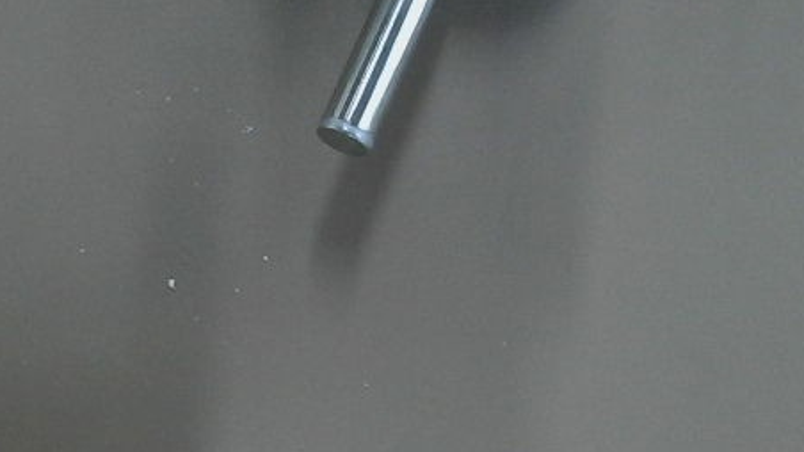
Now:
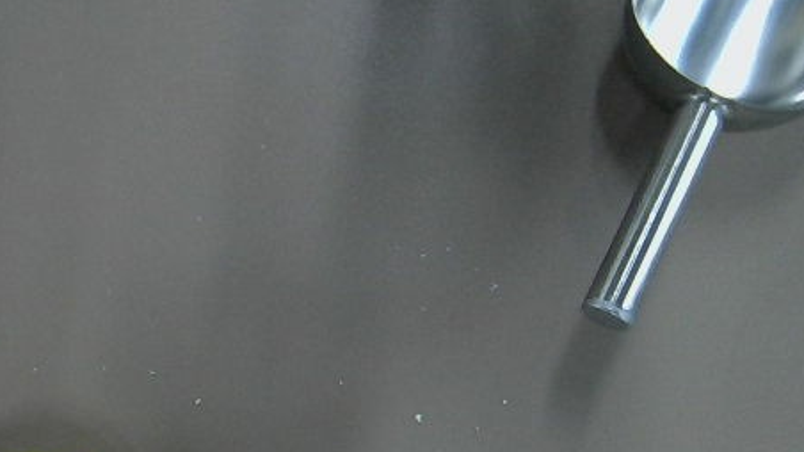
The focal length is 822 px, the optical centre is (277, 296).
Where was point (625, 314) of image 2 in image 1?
[363, 135]
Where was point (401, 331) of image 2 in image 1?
[147, 187]
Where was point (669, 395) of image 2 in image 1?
[444, 238]
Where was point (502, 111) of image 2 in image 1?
out of view
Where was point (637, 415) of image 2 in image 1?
[410, 262]
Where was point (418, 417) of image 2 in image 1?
[171, 282]
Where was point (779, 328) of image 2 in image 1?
[560, 155]
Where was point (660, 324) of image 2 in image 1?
[432, 160]
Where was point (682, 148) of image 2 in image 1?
out of view
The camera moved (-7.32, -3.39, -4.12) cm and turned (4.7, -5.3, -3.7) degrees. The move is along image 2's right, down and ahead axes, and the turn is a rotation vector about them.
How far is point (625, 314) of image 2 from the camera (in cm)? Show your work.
In image 1: (363, 135)
Lens distortion: small
Without the rotation = (363, 135) rotated by (-4.7, 5.3, 3.7) degrees = (447, 211)
Parallax in x = 447 - 625 = -178 px
Pixels from centre = 447 - 277 = 170 px
Depth = (focal length × move right - pixels from centre × move ahead) / parallax = (822 × (-7.32) - 170 × (-4.12)) / (-178) = (-6017.04 - (-700.4)) / (-178) = -5316.64 / (-178) = 29.9 cm
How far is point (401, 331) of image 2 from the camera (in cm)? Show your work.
In image 1: (147, 187)
Lens distortion: small
Without the rotation = (147, 187) rotated by (-4.7, 5.3, 3.7) degrees = (230, 250)
Parallax in x = 230 - 401 = -171 px
Pixels from centre = 230 - 277 = -47 px
Depth = (focal length × move right - pixels from centre × move ahead) / parallax = (822 × (-7.32) - (-47) × (-4.12)) / (-171) = (-6017.04 - 193.64) / (-171) = -6210.68 / (-171) = 36.3 cm
